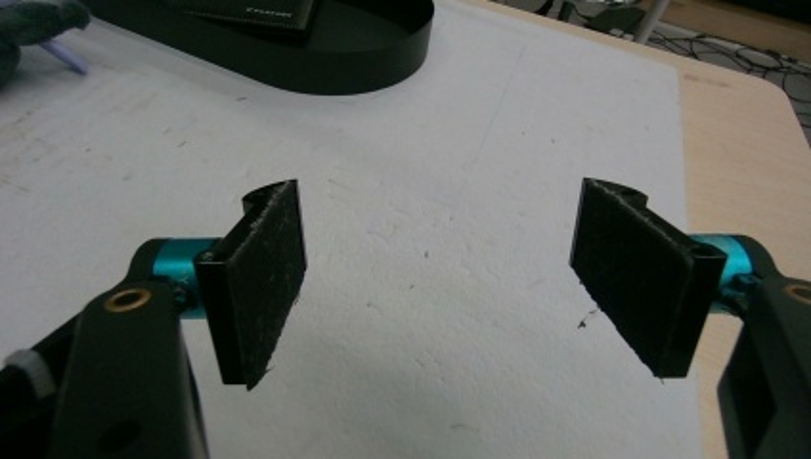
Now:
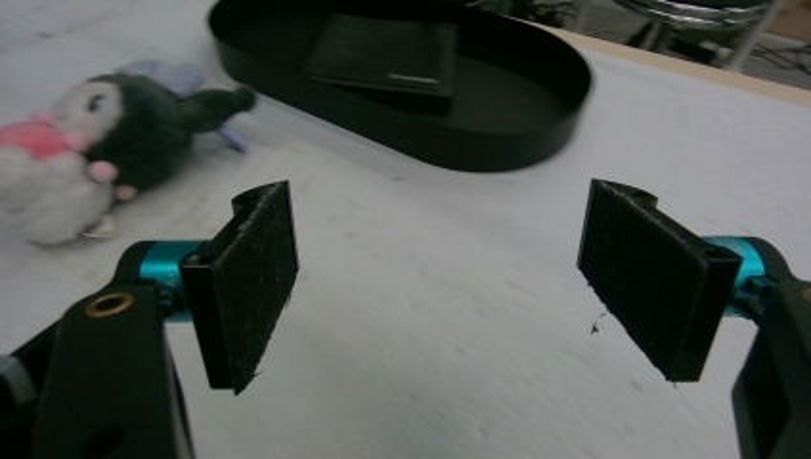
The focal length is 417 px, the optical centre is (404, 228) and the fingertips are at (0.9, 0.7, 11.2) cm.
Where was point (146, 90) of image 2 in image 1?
out of view
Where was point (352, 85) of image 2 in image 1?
[209, 16]
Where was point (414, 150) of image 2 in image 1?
[263, 75]
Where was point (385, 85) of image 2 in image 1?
[240, 17]
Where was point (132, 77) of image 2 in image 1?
out of view
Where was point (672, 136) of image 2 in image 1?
[509, 69]
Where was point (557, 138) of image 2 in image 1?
[405, 66]
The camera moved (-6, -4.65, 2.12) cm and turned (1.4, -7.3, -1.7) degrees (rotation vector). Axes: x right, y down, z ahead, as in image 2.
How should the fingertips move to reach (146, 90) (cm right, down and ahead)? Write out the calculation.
In image 1: out of view, so can't triangulate
Estimated depth: about 20.7 cm
Right of the camera: about -13.0 cm
Down from the camera: about -6.9 cm
Offset = (right, down, depth) - fingertips = (-13.0, -6.9, 20.7) - (0.9, 0.7, 11.2) = (-13.9, -7.6, 9.5) cm
Between the fingers? no
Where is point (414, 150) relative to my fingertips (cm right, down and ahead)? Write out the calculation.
In image 1: (263, 75)
Lens distortion: small
Without the rotation = (263, 75) rotated by (-1.4, 7.3, 1.7) degrees = (325, 88)
Disparity in x = 325 - 414 = -89 px
Pixels from centre = 325 - 404 = -79 px
Depth = (focal length * move right - pixels from centre * move ahead) / disparity = (417 * (-6) - (-79) * 2.12) / (-89) = (-2502 - (-167.48)) / (-89) = -2334.52 / (-89) = 26.2 cm
Right of the camera = (x - centre x) * depth / focal length = (414 - 404) * 26.2 / 417 = 0.6 cm
Down from the camera = (y - centre y) * depth / focal length = (150 - 228) * 26.2 / 417 = -4.9 cm
Offset = (right, down, depth) - fingertips = (0.6, -4.9, 26.2) - (0.9, 0.7, 11.2) = (-0.3, -5.6, 15.0) cm
Between the fingers? no
